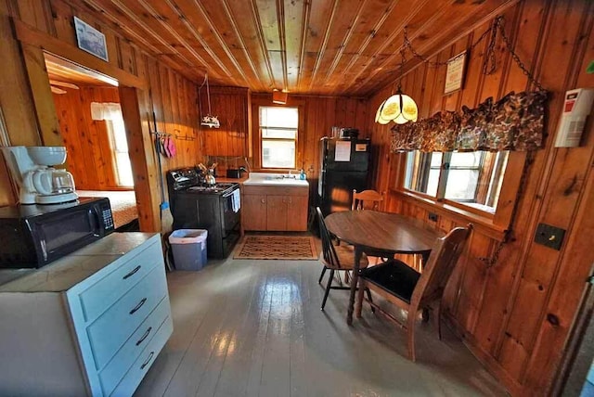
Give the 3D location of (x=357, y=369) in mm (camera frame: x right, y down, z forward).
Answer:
(416, 1172, 1486)

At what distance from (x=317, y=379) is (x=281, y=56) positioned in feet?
9.48

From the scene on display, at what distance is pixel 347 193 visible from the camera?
3609mm

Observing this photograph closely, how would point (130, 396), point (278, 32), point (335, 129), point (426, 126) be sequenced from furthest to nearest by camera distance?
point (335, 129) > point (426, 126) > point (278, 32) > point (130, 396)

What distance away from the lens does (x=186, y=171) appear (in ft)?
10.2

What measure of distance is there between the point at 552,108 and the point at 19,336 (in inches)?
110

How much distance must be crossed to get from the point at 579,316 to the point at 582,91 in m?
1.08

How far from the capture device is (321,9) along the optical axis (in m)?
1.54

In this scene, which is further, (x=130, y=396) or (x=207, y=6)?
(x=207, y=6)

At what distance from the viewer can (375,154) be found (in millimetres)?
3678

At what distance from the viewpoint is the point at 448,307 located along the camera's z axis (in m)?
1.92

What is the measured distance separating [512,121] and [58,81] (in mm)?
4899

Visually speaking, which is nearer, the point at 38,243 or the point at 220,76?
the point at 38,243

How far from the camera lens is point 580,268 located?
41.6 inches

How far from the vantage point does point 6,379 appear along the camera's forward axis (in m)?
0.94

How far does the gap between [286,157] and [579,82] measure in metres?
3.61

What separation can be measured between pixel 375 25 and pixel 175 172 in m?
2.67

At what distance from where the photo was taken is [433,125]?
2.12 m

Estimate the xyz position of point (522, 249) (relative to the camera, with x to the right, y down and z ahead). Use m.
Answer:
(1.38, 0.32, 1.33)

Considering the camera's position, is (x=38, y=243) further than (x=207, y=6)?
No

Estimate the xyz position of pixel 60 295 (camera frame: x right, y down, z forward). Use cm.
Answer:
(-93, 38, 86)

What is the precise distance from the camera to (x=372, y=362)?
1544 millimetres

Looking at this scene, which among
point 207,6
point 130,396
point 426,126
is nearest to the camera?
point 130,396
